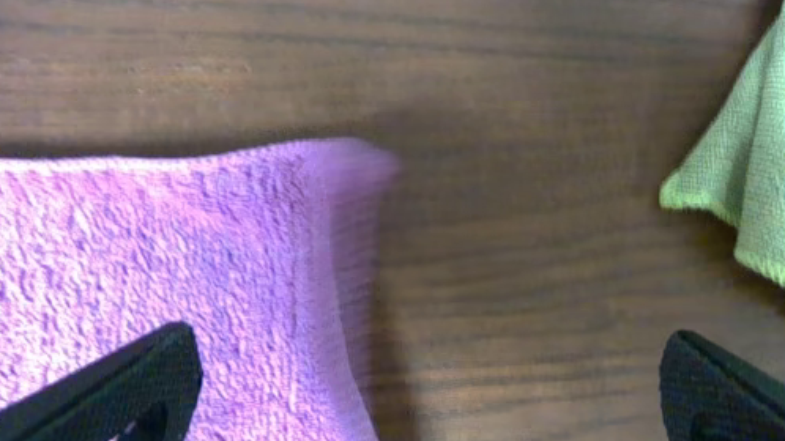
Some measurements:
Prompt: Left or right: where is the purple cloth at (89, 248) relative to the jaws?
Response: Left

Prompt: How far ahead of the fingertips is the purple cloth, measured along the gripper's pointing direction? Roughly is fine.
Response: 60 mm

